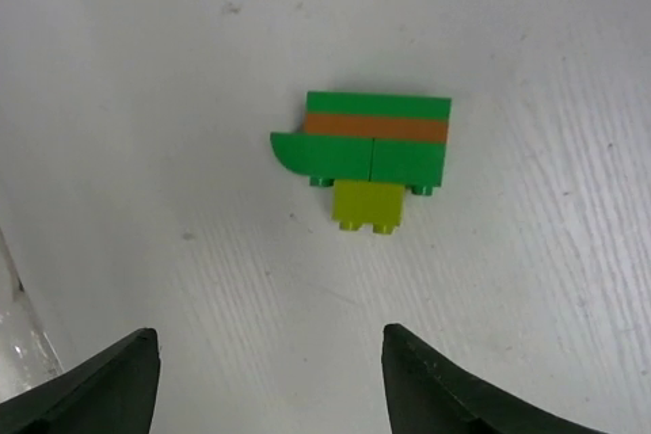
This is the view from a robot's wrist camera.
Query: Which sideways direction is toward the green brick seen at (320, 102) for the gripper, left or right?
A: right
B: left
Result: A: right
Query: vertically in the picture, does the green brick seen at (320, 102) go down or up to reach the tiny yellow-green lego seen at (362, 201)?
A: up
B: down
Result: B: down
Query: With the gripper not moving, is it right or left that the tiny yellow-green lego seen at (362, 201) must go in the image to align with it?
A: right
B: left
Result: B: left
